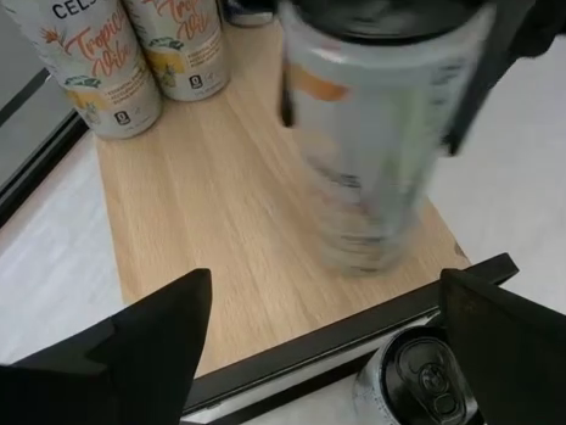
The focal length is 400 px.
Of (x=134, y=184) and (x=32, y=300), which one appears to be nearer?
(x=134, y=184)

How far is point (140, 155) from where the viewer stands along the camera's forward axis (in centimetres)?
27.9

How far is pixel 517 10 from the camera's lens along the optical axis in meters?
0.10

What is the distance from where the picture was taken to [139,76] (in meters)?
0.25

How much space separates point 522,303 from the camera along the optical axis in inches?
3.18

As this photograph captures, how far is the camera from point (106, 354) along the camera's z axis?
0.198 feet

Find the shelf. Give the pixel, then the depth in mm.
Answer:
(247, 212), 252 mm

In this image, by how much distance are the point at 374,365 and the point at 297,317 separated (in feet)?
0.16

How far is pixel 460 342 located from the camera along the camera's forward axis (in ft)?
0.31

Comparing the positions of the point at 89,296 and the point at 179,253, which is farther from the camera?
the point at 89,296

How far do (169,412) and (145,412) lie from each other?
12 mm

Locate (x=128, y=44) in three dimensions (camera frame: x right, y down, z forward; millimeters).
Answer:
(-93, -101, 236)

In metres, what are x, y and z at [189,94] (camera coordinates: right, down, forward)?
(-0.068, -0.086, 0.287)

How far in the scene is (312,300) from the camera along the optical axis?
8.74 inches

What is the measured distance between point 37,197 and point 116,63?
0.929ft

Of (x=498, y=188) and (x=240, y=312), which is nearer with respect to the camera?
(x=240, y=312)

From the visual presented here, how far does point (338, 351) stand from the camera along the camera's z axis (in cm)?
18.6
